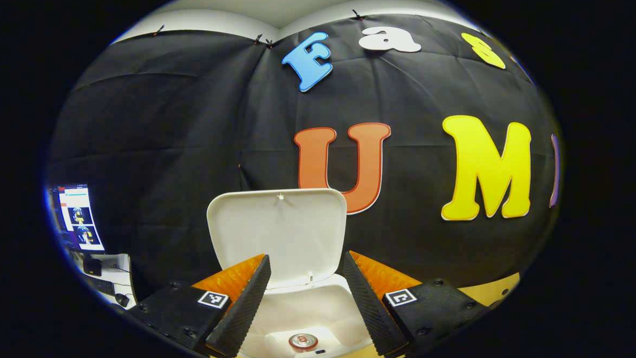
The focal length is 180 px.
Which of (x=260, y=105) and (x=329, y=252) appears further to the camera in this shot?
(x=260, y=105)

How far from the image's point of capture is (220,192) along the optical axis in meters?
0.641

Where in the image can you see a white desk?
(112,275)

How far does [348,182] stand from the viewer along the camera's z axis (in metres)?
0.500

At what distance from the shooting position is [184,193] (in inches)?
21.30

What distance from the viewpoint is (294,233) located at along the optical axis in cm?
22.4

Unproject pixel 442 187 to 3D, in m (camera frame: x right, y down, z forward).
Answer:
(0.322, 0.022, 0.359)

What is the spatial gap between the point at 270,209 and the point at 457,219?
45.0 centimetres

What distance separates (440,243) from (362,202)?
0.274m

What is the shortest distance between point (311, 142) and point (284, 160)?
125 millimetres

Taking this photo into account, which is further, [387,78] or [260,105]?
[260,105]

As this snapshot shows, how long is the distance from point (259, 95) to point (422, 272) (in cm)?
97.6

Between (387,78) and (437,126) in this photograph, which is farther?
(387,78)

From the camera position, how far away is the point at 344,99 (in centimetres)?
52.0

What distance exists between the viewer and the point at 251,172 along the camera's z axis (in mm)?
674

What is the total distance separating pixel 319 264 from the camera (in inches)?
9.89

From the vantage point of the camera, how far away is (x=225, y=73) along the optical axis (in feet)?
1.906

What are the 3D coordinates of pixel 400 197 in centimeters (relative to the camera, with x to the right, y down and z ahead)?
(22.1, 5.3, 42.1)
